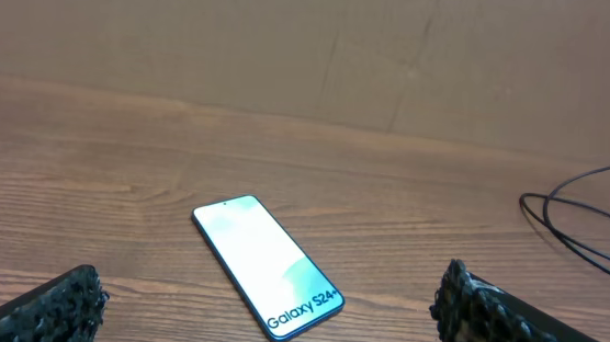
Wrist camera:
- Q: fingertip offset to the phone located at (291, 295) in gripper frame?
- Right 1.3cm; down 15.5cm; forward 14.1cm
